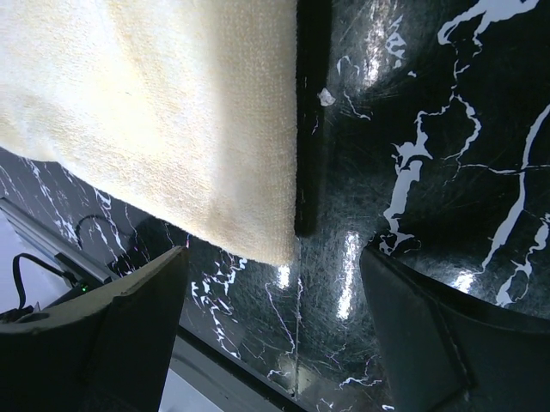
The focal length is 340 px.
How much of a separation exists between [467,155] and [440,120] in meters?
0.014

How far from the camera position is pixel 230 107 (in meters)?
0.119

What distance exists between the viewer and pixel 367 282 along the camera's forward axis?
5.53 inches

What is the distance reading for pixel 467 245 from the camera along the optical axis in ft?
0.397

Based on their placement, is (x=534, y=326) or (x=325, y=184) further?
(x=325, y=184)

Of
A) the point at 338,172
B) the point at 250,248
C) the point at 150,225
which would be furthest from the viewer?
the point at 150,225

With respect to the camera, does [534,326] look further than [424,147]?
No

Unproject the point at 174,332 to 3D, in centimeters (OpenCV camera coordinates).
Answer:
(-4.0, 4.7, 12.7)

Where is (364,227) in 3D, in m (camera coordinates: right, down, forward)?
(0.037, 0.007, 0.144)

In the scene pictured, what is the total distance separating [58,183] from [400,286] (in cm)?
36.7

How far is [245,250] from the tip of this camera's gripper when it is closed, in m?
0.017

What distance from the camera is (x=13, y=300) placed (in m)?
0.673

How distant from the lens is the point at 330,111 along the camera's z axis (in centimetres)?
12.5

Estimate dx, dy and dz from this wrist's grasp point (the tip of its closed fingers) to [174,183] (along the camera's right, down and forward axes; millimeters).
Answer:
(-50, -33, 19)

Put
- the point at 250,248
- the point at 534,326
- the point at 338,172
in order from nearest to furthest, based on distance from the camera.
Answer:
the point at 534,326, the point at 338,172, the point at 250,248

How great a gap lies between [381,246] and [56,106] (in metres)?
0.198

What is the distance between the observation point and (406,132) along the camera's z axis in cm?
11.2

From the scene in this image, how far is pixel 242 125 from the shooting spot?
121 mm

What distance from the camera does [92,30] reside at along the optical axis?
0.143 m

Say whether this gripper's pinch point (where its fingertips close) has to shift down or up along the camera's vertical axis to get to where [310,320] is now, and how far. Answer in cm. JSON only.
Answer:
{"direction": "down", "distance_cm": 4.9}

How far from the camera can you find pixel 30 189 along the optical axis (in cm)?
42.7

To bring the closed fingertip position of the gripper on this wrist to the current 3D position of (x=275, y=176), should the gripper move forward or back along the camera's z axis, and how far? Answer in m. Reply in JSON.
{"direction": "back", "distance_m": 0.018}

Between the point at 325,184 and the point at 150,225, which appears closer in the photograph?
the point at 325,184

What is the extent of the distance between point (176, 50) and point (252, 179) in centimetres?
5.4

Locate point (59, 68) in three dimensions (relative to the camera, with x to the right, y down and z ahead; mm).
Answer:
(-115, -74, 174)

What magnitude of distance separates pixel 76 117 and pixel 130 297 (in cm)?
14.9

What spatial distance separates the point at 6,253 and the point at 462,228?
2.621 feet
